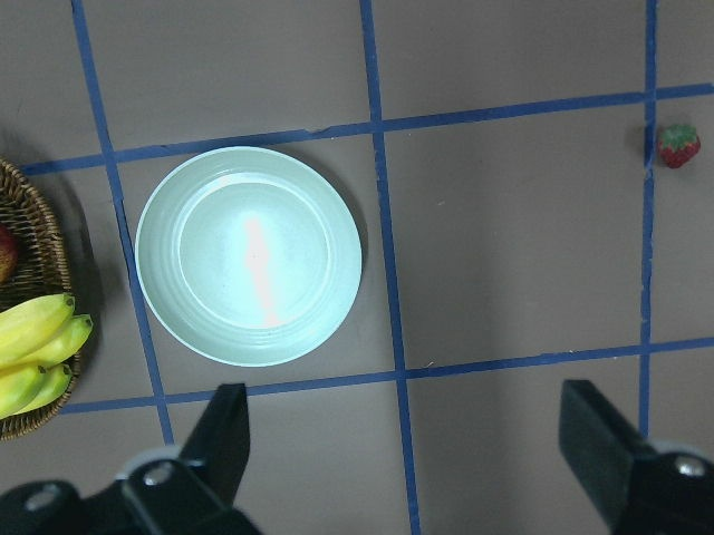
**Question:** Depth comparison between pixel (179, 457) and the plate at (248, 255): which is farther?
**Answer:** plate at (248, 255)

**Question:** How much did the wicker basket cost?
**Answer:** Can't tell from the photo.

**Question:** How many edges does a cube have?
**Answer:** Twelve edges.

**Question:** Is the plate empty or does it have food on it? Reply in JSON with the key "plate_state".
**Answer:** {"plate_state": "empty"}

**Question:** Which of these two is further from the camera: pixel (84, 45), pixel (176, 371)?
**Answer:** pixel (176, 371)

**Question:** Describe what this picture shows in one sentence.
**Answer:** Seen from above between two dark gripper fingers, a grey surface marked with a grid of blue lines holds a pale round plate, a strawberry and a wicker basket of fruit including bananas.

